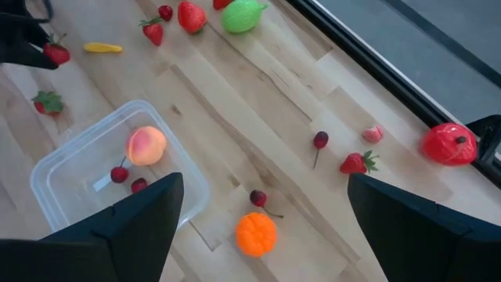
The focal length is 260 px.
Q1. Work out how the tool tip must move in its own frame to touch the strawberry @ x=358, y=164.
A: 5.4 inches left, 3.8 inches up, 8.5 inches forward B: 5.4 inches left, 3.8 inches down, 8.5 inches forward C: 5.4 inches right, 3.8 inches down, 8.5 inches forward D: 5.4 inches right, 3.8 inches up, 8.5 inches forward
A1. C

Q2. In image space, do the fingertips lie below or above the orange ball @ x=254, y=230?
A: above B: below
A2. A

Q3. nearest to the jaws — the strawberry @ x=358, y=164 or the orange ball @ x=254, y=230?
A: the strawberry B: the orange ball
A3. B

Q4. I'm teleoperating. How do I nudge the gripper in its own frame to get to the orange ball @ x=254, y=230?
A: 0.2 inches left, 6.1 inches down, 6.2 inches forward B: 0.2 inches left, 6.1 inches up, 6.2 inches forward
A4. A

